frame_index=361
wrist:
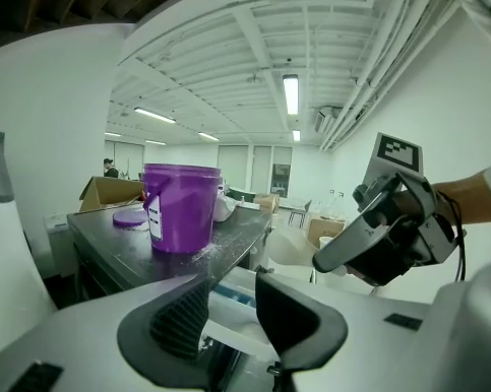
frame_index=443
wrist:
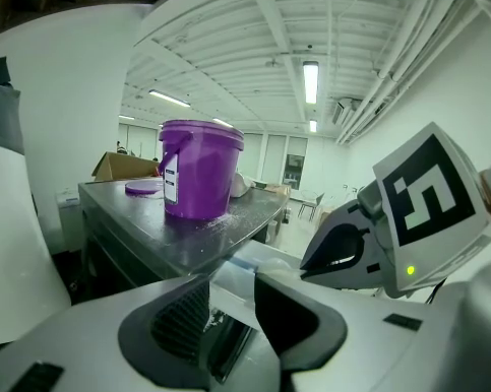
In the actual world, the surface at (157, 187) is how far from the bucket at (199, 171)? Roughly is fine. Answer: 10 inches
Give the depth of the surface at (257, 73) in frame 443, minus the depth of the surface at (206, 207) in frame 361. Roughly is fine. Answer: 82 inches
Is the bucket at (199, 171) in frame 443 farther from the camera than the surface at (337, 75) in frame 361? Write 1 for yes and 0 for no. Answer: 0
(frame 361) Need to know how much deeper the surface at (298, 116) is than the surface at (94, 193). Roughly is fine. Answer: 111 inches
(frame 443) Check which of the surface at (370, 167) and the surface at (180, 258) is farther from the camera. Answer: the surface at (370, 167)
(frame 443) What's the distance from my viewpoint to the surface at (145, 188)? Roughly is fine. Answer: 15 inches
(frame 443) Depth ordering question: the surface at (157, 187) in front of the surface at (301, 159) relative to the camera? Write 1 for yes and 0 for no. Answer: 1
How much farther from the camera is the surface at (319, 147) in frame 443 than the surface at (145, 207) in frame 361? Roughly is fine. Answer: 168 inches
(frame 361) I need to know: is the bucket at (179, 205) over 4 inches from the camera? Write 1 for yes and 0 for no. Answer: 1
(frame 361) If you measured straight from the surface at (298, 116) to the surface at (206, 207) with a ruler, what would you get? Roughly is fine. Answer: 156 inches
